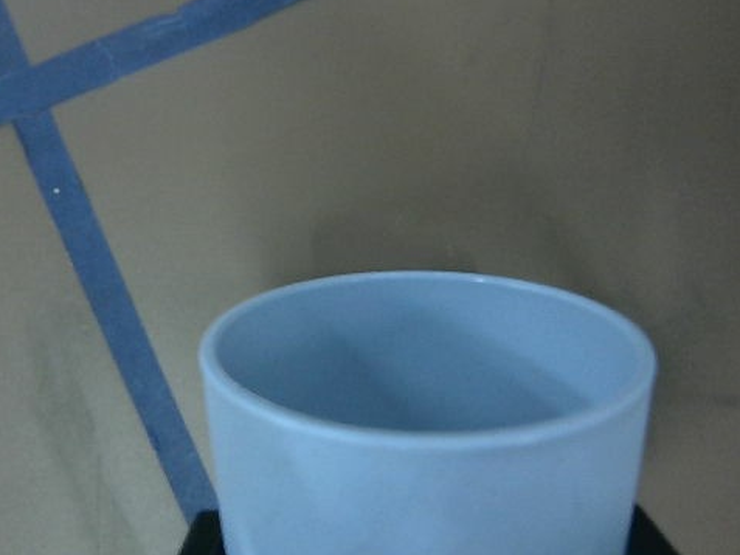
> Can you tell me whether the point at (535, 468) or the point at (492, 5) is closer to the camera?
The closer one is the point at (535, 468).
> How far into the scene is the point at (632, 165), counting from the camera?
About 163 millimetres from the camera.
> Are the camera and the point at (577, 344) separated by more than 68 millimetres?
yep
> Is the point at (200, 143) in excess of 80 millimetres from the lens?
yep
> Find the depth of the point at (725, 338).
About 169 millimetres.
> Estimate how far from the lens the point at (185, 70) is.
About 162 millimetres.
